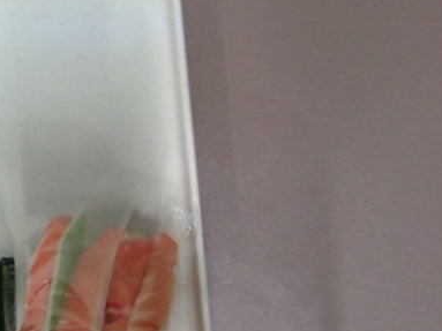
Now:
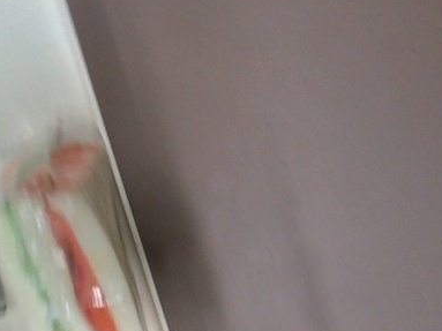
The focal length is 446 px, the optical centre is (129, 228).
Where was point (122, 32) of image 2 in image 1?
[243, 96]
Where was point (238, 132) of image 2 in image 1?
[358, 254]
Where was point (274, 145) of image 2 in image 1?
[397, 280]
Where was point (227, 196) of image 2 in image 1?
[328, 330]
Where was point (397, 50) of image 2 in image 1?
out of view
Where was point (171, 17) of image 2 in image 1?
[307, 93]
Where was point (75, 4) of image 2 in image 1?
[191, 45]
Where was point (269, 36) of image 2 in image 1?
[421, 146]
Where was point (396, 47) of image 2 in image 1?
out of view
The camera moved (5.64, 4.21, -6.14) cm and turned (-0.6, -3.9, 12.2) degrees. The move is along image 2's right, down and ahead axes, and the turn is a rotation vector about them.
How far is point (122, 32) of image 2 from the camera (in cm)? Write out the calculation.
In image 1: (243, 96)
Lens distortion: small
With the camera's turn undone = (243, 96) rotated by (0.6, 3.9, -12.2) degrees = (244, 64)
Disparity in x = 244 - 122 = 122 px
Pixels from centre = 244 - 129 = 115 px
Depth = (focal length × move right - pixels from centre × move ahead) / disparity = (446 × 5.64 - 115 × (-6.14)) / 122 = (2515.44 - (-706.1)) / 122 = 3221.54 / 122 = 26.4 cm
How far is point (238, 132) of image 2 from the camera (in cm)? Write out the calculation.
In image 1: (358, 254)
Lens distortion: small
With the camera's turn undone = (358, 254) rotated by (0.6, 3.9, -12.2) degrees = (397, 196)
Disparity in x = 397 - 238 = 159 px
Pixels from centre = 397 - 129 = 268 px
Depth = (focal length × move right - pixels from centre × move ahead) / disparity = (446 × 5.64 - 268 × (-6.14)) / 159 = (2515.44 - (-1645.52)) / 159 = 4160.96 / 159 = 26.2 cm
